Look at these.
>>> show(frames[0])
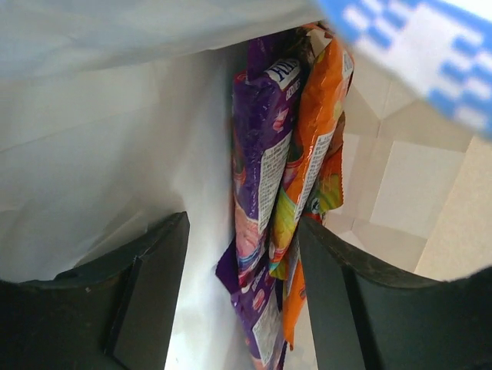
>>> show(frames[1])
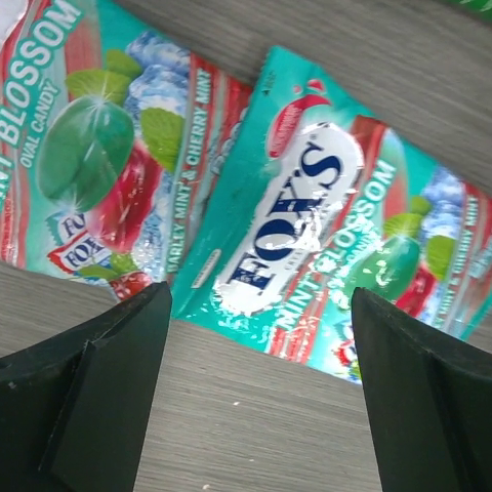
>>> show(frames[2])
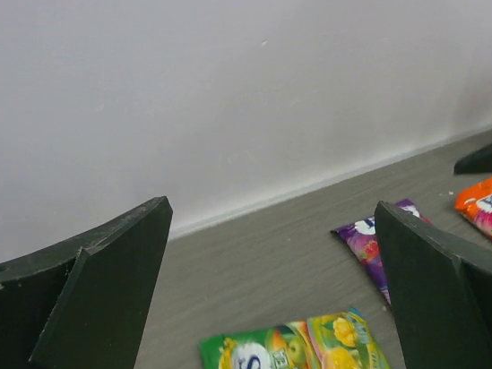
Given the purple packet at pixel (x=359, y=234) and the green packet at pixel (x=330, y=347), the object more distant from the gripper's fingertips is the purple packet.
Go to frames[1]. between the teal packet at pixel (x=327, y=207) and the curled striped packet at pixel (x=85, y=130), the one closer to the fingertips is the teal packet.
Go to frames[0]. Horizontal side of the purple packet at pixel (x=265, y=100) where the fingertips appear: left
